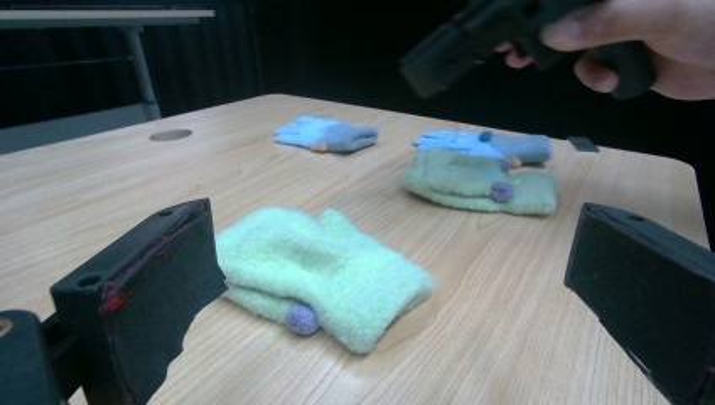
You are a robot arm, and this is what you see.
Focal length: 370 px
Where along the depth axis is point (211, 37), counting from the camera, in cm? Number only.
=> 161.7
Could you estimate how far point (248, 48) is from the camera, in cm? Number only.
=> 164.7
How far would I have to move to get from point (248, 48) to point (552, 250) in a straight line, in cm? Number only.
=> 170.7
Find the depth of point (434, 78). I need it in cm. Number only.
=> 23.2
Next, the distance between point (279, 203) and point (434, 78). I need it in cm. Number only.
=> 14.7
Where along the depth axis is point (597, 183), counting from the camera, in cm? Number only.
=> 31.9
